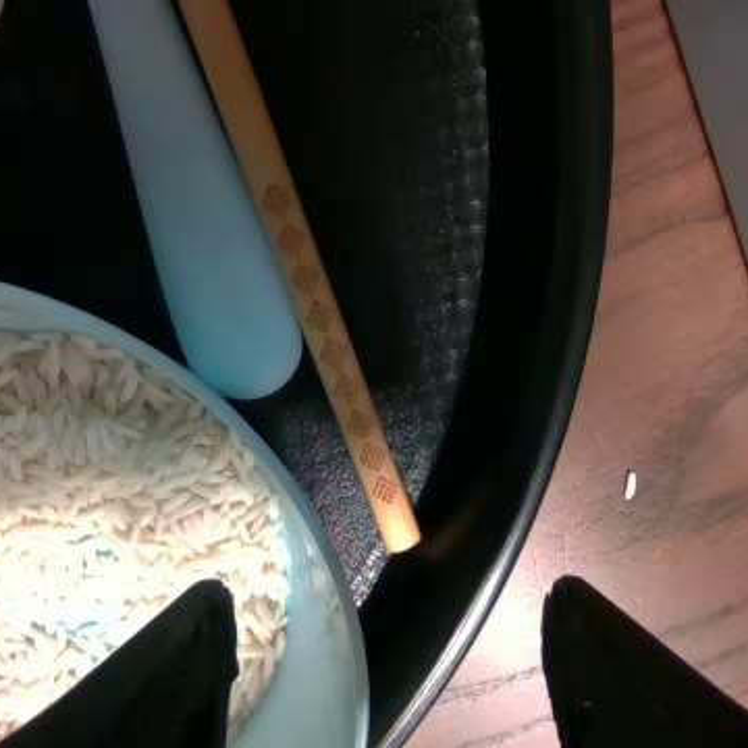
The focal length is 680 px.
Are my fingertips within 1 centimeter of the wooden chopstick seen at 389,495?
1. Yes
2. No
2
